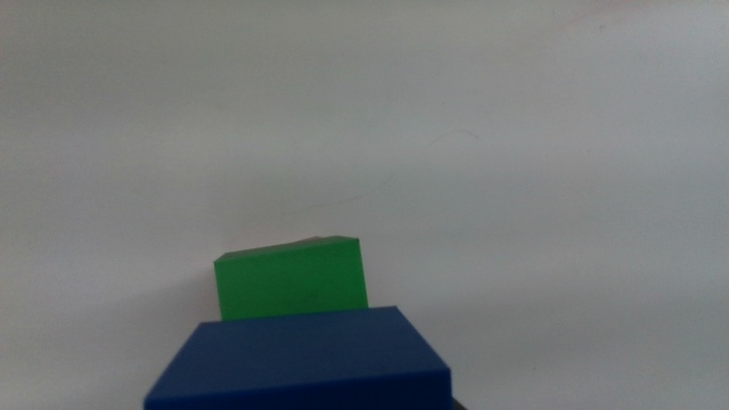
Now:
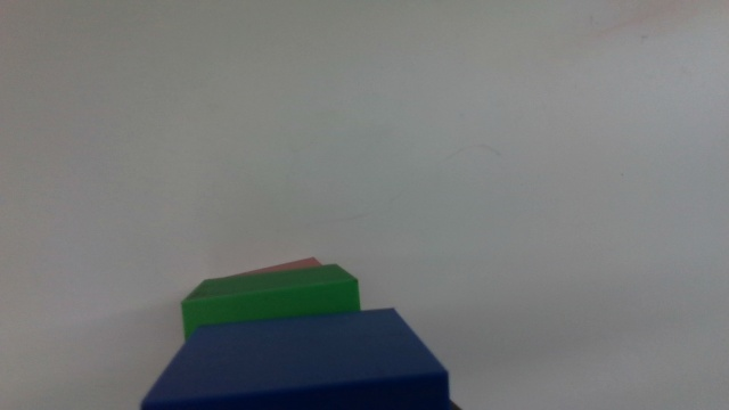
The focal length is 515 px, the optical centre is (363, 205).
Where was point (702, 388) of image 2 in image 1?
[688, 341]
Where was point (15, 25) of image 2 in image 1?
[48, 38]
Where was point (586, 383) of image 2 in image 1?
[580, 340]
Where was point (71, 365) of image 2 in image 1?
[109, 345]
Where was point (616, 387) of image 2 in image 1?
[609, 343]
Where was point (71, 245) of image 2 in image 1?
[106, 235]
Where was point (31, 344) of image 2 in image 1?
[71, 328]
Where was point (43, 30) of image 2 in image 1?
[74, 41]
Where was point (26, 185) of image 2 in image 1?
[63, 182]
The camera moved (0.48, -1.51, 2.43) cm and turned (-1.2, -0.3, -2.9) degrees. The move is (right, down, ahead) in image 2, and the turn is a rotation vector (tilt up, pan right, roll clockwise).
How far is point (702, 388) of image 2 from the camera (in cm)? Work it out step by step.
In image 1: (688, 341)
Lens distortion: small
Without the rotation = (688, 341) rotated by (1.2, 0.3, 2.9) degrees = (683, 346)
Disparity in y = 346 - 388 = -42 px
Pixels from centre = 346 - 205 = 141 px
Depth = (focal length × move down - pixels from centre × move ahead) / disparity = (515 × (-1.51) - 141 × 2.43) / (-42) = (-777.65 - 342.63) / (-42) = -1120.28 / (-42) = 26.7 cm
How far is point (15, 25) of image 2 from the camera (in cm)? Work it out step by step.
In image 1: (48, 38)
Lens distortion: small
Without the rotation = (48, 38) rotated by (1.2, 0.3, 2.9) degrees = (59, 11)
Disparity in x = 59 - 15 = 44 px
Pixels from centre = 59 - 363 = -304 px
Depth = (focal length × move right - pixels from centre × move ahead) / disparity = (515 × 0.48 - (-304) × 2.43) / 44 = (247.2 - (-738.72)) / 44 = 985.92 / 44 = 22.4 cm
